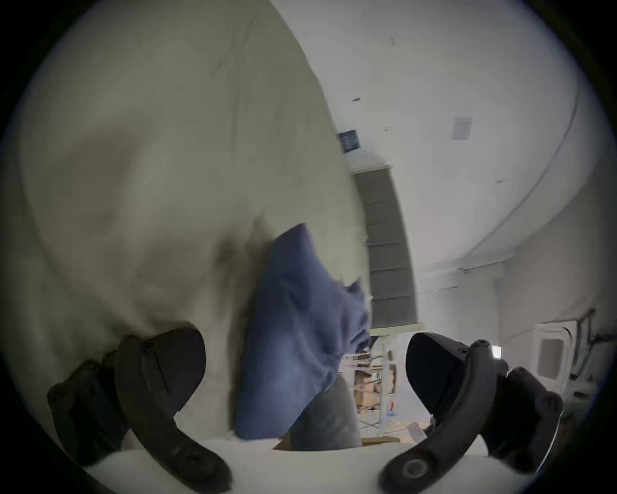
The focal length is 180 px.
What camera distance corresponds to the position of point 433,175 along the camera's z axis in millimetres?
1353

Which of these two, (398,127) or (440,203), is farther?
(440,203)

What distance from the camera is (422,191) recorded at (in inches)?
62.19

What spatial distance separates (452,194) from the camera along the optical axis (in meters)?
1.550

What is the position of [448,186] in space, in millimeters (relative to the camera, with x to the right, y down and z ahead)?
(1435, -633, 1443)

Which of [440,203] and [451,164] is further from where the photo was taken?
[440,203]

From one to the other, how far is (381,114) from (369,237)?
0.814 m

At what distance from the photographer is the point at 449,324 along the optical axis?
3.349m

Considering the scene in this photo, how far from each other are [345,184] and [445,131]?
3.368 ft

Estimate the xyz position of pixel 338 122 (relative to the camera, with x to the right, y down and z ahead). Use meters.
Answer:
(0.188, -0.806, 0.981)

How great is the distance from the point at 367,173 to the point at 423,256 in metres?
2.863

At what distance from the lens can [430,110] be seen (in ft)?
2.563

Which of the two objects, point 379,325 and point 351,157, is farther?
point 351,157

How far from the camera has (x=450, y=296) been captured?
3.621 meters

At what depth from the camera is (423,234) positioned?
96.32 inches

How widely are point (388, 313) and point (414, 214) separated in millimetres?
1586

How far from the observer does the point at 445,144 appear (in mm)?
1008

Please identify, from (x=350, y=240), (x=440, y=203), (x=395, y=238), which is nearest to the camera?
(x=350, y=240)

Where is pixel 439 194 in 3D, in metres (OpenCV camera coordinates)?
(1.402, -0.573, 1.581)

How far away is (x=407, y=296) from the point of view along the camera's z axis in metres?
0.895

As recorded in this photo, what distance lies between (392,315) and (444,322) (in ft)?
13.676

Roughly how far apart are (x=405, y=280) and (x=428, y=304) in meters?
4.139

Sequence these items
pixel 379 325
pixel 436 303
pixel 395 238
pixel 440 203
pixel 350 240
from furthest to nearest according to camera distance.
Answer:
pixel 436 303 > pixel 440 203 > pixel 395 238 > pixel 379 325 > pixel 350 240
